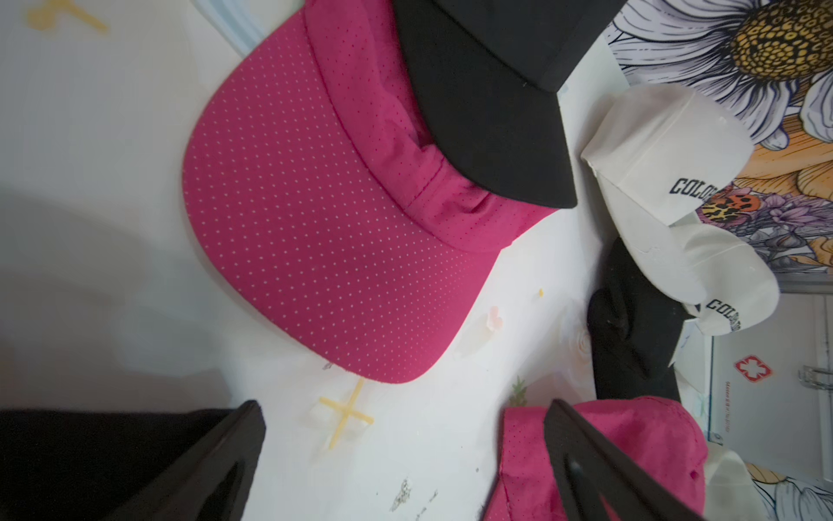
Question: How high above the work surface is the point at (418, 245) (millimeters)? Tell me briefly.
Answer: It's 20 mm up.

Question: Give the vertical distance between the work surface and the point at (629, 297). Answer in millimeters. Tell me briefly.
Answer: Its height is 32 mm.

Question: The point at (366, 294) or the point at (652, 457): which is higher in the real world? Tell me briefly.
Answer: The point at (652, 457) is higher.

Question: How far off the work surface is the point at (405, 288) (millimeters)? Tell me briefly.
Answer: Its height is 16 mm.

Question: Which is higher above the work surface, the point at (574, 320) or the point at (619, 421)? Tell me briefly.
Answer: It's the point at (619, 421).

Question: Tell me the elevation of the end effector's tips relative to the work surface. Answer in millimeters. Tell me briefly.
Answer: The tips are 61 mm up.

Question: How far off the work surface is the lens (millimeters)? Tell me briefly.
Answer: It's 143 mm up.

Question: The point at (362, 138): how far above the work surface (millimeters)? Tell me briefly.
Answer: It's 22 mm up.

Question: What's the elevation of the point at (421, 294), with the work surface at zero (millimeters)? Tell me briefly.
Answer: Its height is 16 mm.

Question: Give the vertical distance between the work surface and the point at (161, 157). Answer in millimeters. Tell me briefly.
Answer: Its height is 0 mm.

